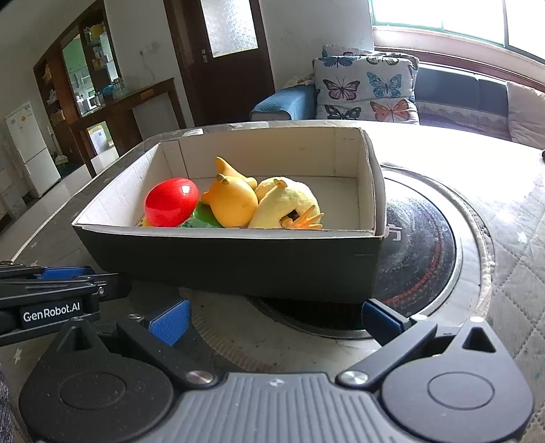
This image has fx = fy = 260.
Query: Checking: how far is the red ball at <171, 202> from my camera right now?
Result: approximately 8.8 inches
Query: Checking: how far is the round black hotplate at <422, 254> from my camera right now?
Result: approximately 8.2 inches
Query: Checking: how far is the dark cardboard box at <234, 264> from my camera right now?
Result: approximately 7.0 inches
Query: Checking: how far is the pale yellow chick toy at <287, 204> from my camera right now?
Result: approximately 8.1 inches
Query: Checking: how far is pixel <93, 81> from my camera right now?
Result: approximately 94.4 inches
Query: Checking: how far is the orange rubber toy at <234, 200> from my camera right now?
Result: approximately 8.5 inches
